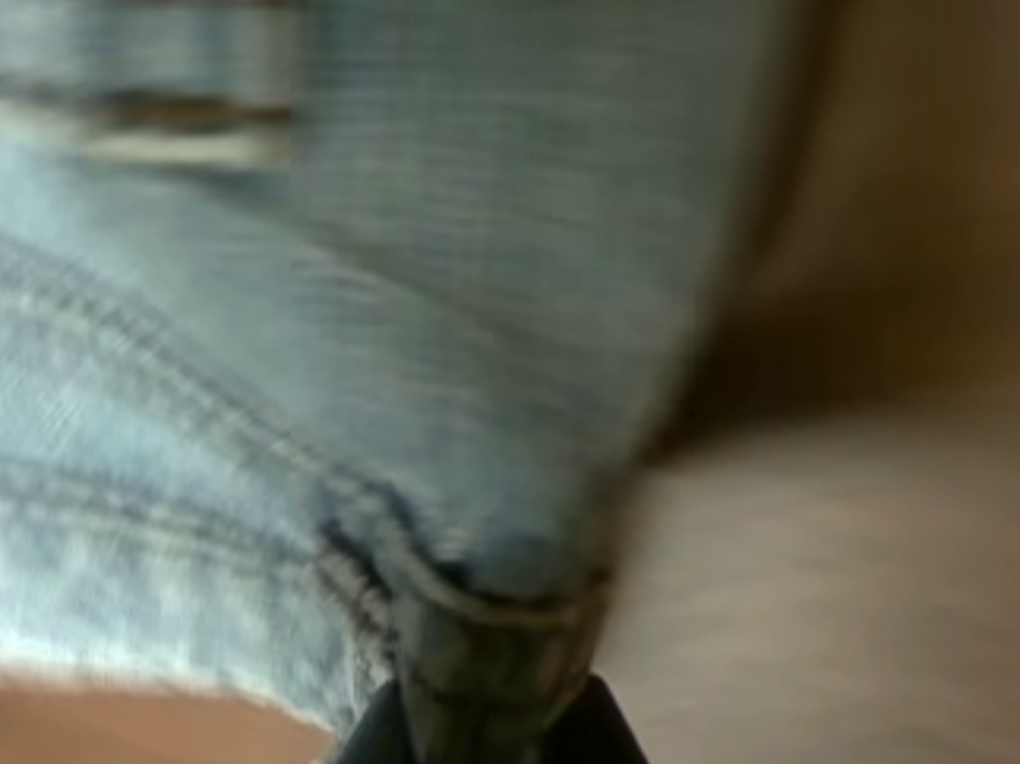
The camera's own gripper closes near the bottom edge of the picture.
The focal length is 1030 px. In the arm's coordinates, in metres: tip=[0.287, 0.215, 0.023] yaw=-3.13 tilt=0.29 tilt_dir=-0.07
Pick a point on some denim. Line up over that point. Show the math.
Denim: at (118, 153)
Where the gripper would land: (562, 539)
Offset right in the image ≈ -0.058 m
Offset up in the image ≈ 0.043 m
Image right, in the arm's axes = (cos(yaw), sin(yaw)) = (cos(-3.13), sin(-3.13)) = (-1.000, -0.012)
Image up, in the arm's axes = (-sin(yaw), cos(yaw)) = (0.012, -1.000)
Move = offset right * image right + offset up * image up = -0.058 * (-1.000, -0.012) + 0.043 * (0.012, -1.000) = (0.059, -0.042) m
Goal = tip + move = (0.287, 0.215) + (0.059, -0.042) = (0.346, 0.173) m
Length of the move = sqrt(0.059^2 + (-0.042)^2) = 0.072 m
Already lined up (within 0.02 m)? 0.072 >= 0.02, so no
